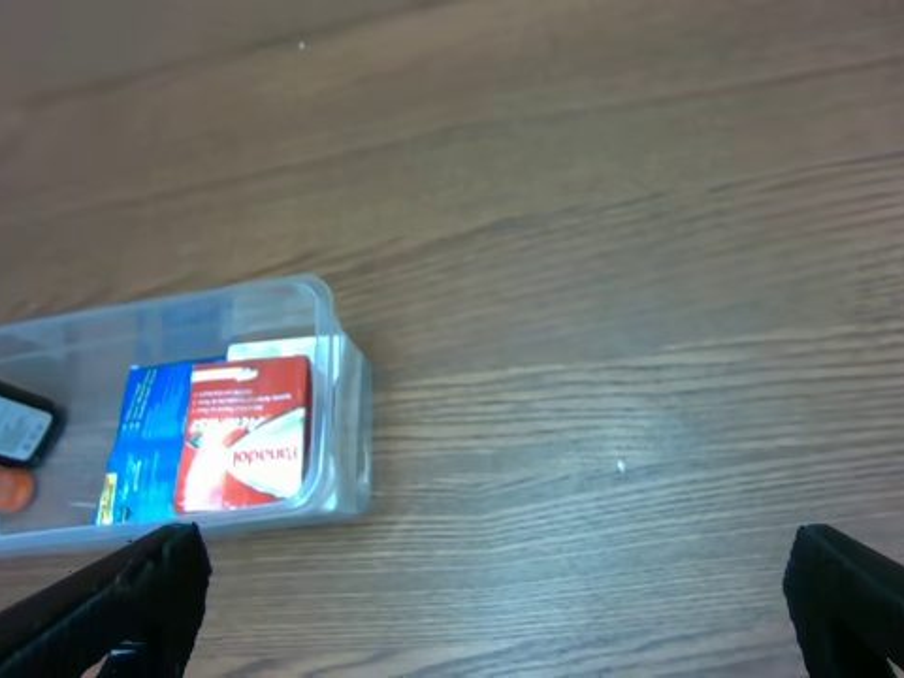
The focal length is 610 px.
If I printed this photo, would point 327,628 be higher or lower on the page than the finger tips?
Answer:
lower
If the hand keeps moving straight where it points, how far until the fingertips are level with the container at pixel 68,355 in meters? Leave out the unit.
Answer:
0.293
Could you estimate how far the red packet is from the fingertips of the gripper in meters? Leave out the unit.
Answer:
0.294
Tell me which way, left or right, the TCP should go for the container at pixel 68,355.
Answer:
left
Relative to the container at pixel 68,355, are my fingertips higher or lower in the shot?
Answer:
lower
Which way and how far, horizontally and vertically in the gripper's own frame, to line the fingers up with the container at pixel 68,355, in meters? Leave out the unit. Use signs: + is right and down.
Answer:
(-0.285, 0.110)
